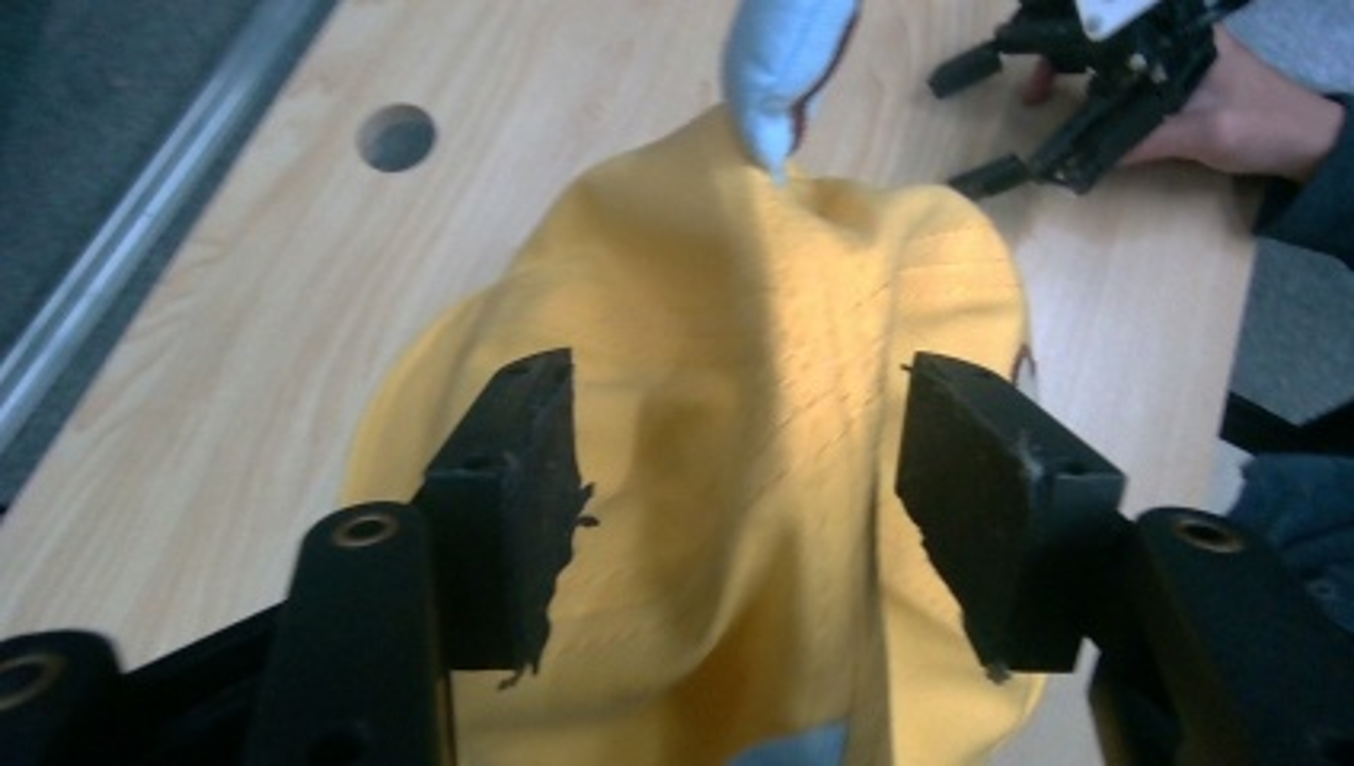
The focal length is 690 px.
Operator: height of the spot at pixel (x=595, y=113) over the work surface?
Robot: 0.0 inches
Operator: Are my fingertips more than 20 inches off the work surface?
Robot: no
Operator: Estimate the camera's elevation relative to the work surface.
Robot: 14.8 inches
